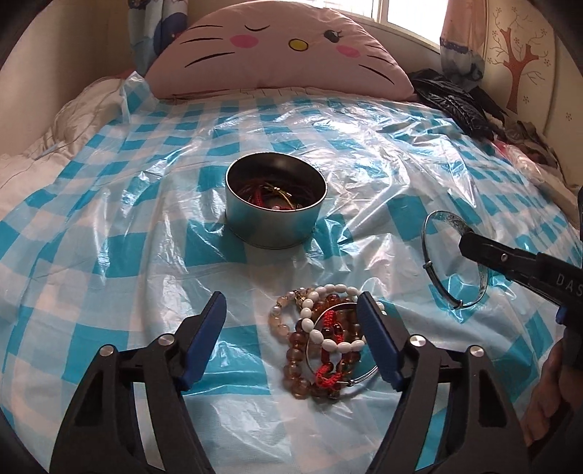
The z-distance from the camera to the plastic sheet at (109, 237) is 190 millimeters.
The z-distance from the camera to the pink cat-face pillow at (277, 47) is 589 millimeters.
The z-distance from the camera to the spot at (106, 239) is 186 millimeters.
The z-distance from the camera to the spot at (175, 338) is 71 millimeters.
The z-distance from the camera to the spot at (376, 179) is 289 millimeters.
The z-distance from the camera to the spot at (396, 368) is 64 millimeters.
